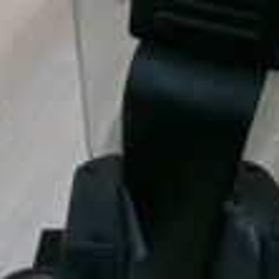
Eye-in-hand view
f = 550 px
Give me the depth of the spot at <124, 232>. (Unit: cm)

7.7

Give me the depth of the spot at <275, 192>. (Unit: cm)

8.2

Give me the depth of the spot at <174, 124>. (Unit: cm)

6.8

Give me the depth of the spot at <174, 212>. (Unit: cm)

7.7

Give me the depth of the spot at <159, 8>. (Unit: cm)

6.6

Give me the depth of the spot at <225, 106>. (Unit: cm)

6.5

